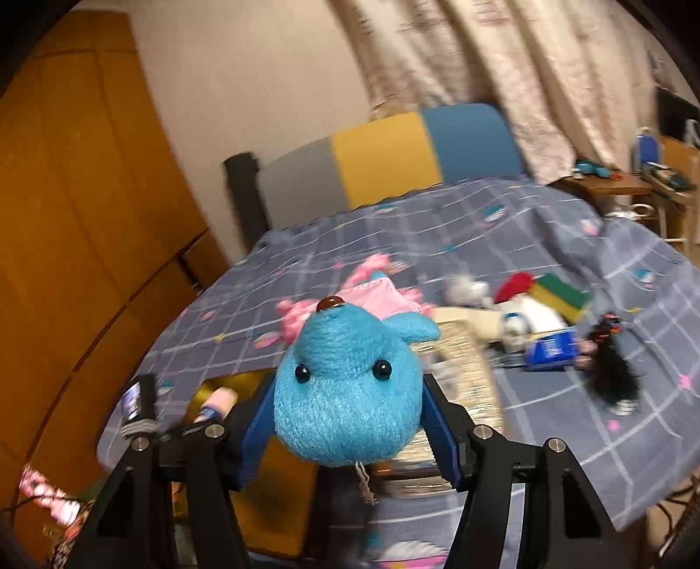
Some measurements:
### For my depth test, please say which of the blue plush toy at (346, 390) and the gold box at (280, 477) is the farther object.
The gold box

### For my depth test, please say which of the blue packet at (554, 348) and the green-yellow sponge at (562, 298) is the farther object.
The green-yellow sponge

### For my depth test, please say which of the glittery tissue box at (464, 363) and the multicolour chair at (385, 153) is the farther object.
The multicolour chair

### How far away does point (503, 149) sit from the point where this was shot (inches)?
32.0 inches

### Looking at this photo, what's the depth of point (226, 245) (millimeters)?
1508 millimeters

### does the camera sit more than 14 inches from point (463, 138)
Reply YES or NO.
YES

